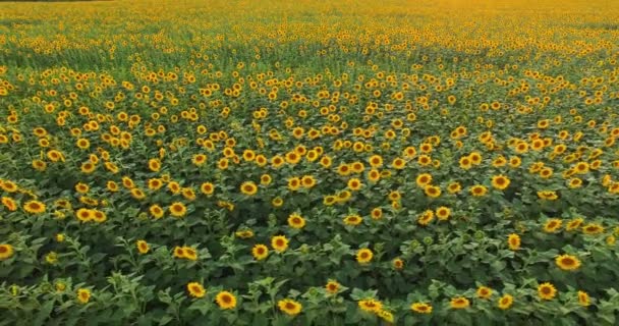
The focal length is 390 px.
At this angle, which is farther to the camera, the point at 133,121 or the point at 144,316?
the point at 133,121

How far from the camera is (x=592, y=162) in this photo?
4211 millimetres

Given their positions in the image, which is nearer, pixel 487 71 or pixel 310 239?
pixel 310 239

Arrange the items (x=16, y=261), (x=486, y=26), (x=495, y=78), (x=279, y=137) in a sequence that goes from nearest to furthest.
(x=16, y=261)
(x=279, y=137)
(x=495, y=78)
(x=486, y=26)

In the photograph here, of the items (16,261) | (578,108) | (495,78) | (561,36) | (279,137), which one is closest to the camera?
(16,261)

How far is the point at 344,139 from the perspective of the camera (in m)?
5.20

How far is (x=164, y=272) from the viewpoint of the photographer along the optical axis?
3.11m

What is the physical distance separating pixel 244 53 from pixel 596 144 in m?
9.39

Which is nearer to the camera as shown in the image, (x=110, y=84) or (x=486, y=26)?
(x=110, y=84)

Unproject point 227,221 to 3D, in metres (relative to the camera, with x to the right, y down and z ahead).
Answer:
(-0.75, 0.53, 3.55)

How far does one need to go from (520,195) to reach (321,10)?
2124 cm

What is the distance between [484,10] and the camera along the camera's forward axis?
997 inches

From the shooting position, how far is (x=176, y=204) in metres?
3.44

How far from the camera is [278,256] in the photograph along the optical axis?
10.3 ft

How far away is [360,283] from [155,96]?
194 inches

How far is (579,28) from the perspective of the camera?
1831 cm

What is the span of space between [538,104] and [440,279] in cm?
457

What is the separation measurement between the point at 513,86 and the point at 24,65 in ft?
40.0

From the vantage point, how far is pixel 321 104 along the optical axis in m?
6.50

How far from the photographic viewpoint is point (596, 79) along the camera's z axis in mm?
7309

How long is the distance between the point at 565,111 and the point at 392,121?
9.69ft

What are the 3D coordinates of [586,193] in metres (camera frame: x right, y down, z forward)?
(2.65, 0.29, 3.74)

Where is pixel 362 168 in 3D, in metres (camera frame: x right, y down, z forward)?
(0.56, 0.06, 4.11)
